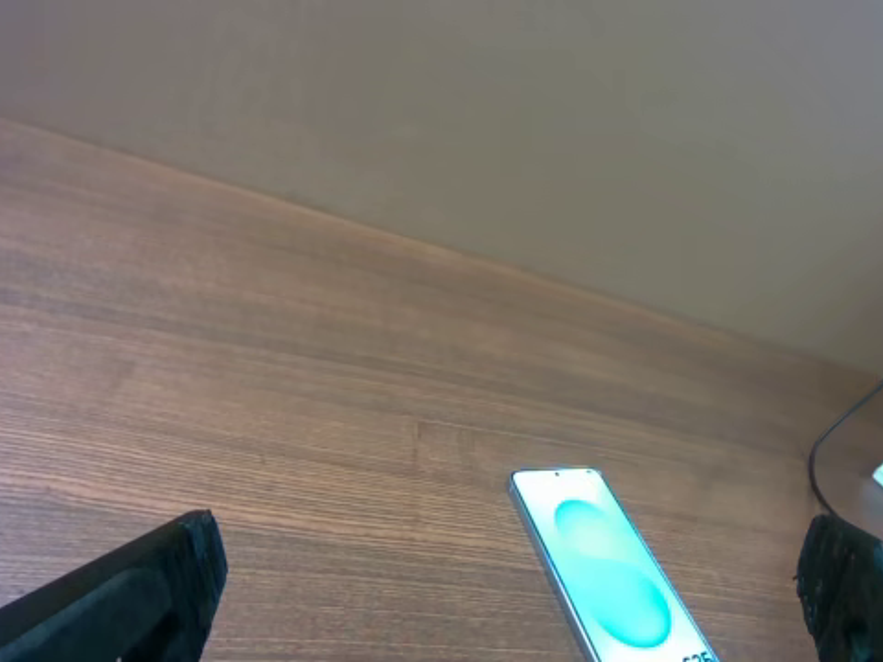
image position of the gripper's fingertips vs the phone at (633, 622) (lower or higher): Higher
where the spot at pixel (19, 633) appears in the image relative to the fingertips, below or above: Below
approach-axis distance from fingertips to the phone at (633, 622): 13.9 cm
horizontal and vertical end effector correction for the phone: Right by 5.9 cm, then down by 19.7 cm
